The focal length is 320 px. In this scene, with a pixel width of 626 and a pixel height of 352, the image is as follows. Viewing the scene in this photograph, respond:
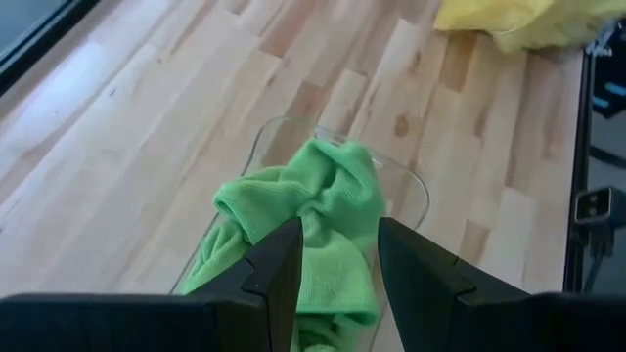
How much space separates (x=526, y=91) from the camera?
49.8cm

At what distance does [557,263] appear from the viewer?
395mm

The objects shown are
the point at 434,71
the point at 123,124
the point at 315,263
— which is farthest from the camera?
the point at 434,71

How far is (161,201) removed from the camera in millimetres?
363

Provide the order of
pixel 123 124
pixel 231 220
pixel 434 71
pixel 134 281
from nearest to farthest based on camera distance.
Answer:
pixel 231 220, pixel 134 281, pixel 123 124, pixel 434 71

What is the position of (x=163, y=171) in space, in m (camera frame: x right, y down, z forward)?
(-0.181, -0.008, 0.376)

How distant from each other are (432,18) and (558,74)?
227 millimetres

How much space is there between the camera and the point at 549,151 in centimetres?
46.0

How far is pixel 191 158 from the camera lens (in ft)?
1.27

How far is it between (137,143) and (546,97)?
602 mm

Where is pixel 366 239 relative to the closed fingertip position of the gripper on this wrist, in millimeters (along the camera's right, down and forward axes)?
(38, 38, 189)

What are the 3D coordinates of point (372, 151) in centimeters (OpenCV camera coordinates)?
(7.6, -3.7, 42.3)

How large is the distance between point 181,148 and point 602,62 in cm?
82.0

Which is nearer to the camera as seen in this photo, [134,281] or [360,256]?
[360,256]

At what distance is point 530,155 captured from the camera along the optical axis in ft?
1.49

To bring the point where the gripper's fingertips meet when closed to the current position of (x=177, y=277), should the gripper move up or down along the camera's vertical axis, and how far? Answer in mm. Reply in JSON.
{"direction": "down", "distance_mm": 86}

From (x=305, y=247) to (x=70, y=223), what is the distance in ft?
0.88

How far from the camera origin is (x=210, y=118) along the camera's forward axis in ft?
1.34

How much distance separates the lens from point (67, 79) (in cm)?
40.3

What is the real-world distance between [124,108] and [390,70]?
0.37 metres

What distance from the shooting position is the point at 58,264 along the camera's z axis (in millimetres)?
325

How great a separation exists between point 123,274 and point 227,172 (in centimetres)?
15.4

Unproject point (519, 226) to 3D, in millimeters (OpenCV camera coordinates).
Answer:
(266, 62, 408)

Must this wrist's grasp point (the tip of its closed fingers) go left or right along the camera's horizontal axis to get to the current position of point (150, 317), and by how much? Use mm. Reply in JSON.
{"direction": "left", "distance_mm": 28}

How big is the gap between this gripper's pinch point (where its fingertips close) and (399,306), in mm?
31

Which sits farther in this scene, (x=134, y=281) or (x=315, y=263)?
(x=134, y=281)

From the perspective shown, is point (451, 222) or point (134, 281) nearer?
point (134, 281)
